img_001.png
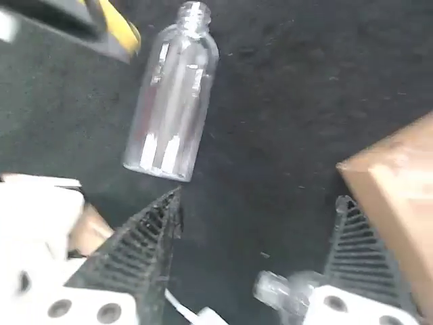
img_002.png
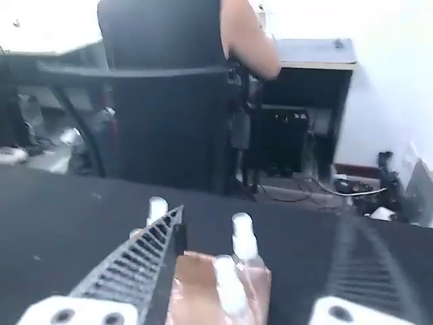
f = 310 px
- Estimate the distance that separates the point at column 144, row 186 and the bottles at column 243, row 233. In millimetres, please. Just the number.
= 325
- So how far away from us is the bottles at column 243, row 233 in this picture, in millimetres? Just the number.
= 292
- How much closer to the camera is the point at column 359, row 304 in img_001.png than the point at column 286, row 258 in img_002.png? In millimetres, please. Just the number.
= 348
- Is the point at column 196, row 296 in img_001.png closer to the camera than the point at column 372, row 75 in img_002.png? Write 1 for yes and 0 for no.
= 1
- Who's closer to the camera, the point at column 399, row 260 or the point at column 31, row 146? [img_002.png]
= point at column 399, row 260
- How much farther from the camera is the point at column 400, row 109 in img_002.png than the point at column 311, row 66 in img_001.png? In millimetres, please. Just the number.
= 1095
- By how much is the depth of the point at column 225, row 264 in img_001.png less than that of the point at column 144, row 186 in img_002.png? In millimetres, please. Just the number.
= 355
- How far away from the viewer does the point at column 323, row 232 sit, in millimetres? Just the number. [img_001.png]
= 218
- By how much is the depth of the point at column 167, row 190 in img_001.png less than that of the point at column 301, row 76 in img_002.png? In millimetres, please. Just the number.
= 1223
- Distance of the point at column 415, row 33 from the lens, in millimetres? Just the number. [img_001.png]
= 218
